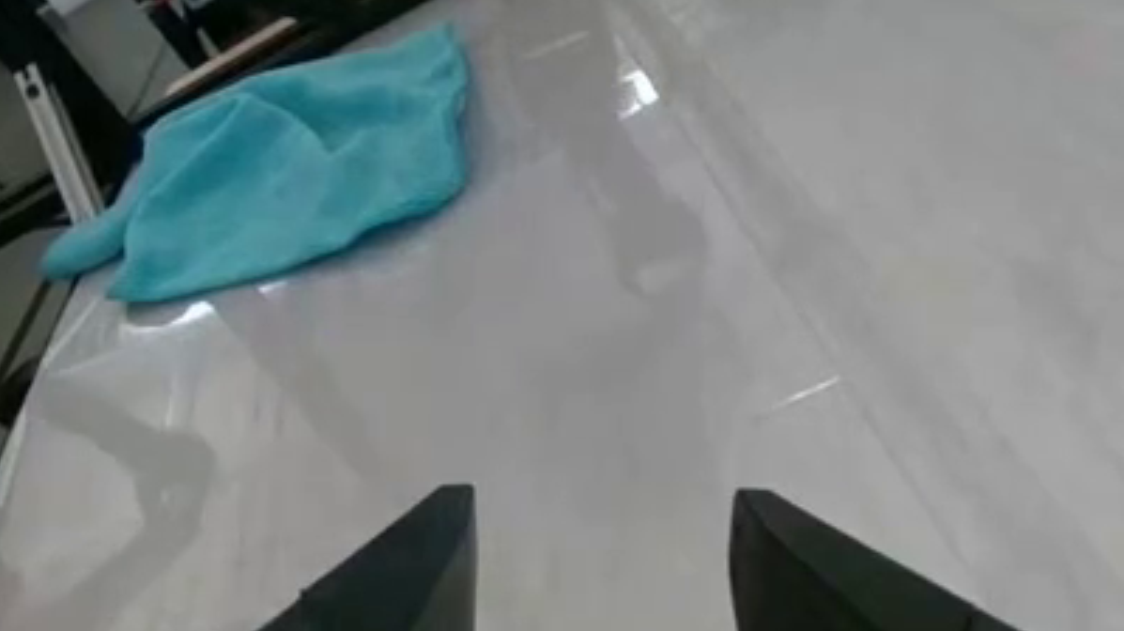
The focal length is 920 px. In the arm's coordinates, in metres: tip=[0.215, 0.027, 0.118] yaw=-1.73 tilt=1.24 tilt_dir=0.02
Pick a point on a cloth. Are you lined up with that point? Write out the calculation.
Cloth: pixel (305, 159)
Going straight down, the gripper lands: below the picture
Error right in the picture ~ -0.198 m
Error up in the picture ~ 0.389 m
Picture right, in the arm's axes = (cos(yaw), sin(yaw)) = (cos(-1.73), sin(-1.73)) = (-0.159, -0.987)
Picture up, in the arm's axes = (-sin(yaw), cos(yaw)) = (0.987, -0.159)
Move = error right * picture right + error up * picture up = -0.198 * (-0.159, -0.987) + 0.389 * (0.987, -0.159) = (0.415, 0.134) m
Target = tip + move = (0.215, 0.027) + (0.415, 0.134) = (0.630, 0.161) m
Distance to move = sqrt(0.415**2 + 0.134**2) = 0.436 m
Lined up (within 0.02 m)? 0.436 >= 0.02, so no
